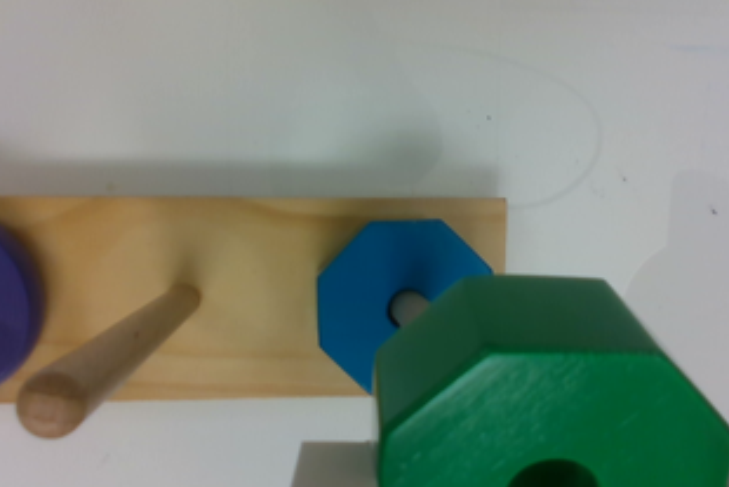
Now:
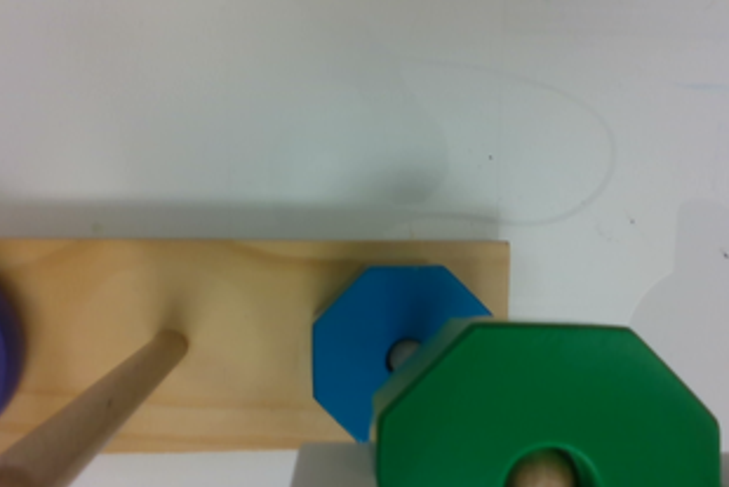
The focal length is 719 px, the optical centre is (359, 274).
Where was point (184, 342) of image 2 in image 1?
[197, 294]
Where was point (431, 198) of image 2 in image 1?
[431, 158]
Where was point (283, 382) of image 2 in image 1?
[290, 333]
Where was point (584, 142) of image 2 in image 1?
[577, 103]
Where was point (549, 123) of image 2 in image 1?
[543, 85]
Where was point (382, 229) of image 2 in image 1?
[383, 188]
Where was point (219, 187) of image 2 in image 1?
[227, 147]
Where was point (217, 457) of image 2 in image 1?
[228, 406]
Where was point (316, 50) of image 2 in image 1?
[319, 14]
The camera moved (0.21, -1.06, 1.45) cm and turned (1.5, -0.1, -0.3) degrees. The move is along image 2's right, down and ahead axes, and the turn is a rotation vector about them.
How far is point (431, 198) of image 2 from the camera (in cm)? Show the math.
Same point in image 1: (431, 158)
Lens distortion: small
Corrected for the turn = (431, 158) rotated by (-1.5, 0.1, 0.3) degrees = (433, 178)
Parallax in y = 178 − 198 = -20 px
Pixels from centre = 178 − 274 = -96 px
Depth = (focal length × move down − pixels from centre × move ahead) / parallax = (719 × (-1.06) − (-96) × 1.45) / (-20) = (-762.14 − (-139.2)) / (-20) = -622.94 / (-20) = 31.1 cm
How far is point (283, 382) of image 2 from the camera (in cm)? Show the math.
Same point in image 1: (290, 333)
Lens distortion: small
Corrected for the turn = (290, 333) rotated by (-1.5, 0.1, 0.3) degrees = (291, 352)
Parallax in y = 352 − 382 = -30 px
Pixels from centre = 352 − 274 = 78 px
Depth = (focal length × move down − pixels from centre × move ahead) / parallax = (719 × (-1.06) − 78 × 1.45) / (-30) = (-762.14 − 113.1) / (-30) = -875.24 / (-30) = 29.2 cm
